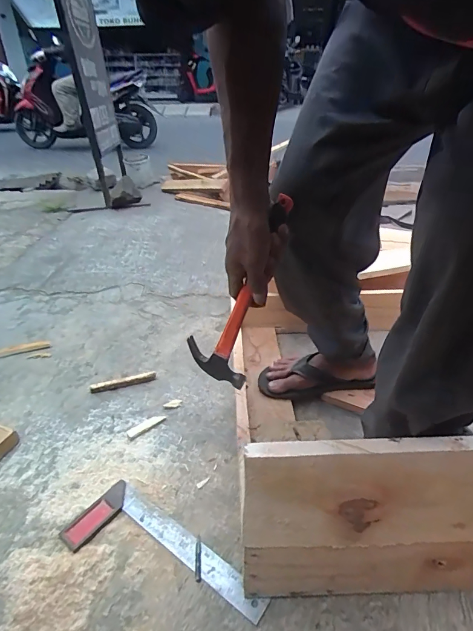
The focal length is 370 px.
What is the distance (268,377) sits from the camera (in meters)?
0.810

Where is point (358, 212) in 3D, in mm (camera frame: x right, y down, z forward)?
(182, -154, 556)

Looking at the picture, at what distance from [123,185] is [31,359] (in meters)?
1.572

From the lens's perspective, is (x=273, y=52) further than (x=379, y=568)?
No

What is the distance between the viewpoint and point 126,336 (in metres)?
1.038

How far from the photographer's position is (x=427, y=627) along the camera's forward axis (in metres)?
0.464

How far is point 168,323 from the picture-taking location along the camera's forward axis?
1097 mm

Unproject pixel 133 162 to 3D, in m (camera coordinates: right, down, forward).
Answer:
(-0.726, -1.075, 2.614)

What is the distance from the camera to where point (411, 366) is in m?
0.348

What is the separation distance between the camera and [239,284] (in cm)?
50.2

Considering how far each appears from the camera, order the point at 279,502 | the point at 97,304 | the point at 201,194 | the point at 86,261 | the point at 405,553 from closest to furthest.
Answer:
1. the point at 279,502
2. the point at 405,553
3. the point at 97,304
4. the point at 86,261
5. the point at 201,194

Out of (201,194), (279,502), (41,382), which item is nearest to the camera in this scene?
(279,502)

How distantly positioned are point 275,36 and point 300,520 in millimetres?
529

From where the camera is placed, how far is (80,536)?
0.559 m

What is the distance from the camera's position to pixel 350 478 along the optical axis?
38.3cm

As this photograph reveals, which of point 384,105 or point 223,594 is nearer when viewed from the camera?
point 384,105

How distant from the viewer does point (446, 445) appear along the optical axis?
374mm

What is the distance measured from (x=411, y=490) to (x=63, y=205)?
247.3 centimetres

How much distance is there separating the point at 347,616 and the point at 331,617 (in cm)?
2.1

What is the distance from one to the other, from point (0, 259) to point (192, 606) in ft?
5.324

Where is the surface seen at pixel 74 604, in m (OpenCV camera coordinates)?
(-0.213, 0.379, 0.488)

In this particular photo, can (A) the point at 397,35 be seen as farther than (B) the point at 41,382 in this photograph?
No

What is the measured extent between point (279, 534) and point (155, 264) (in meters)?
1.203
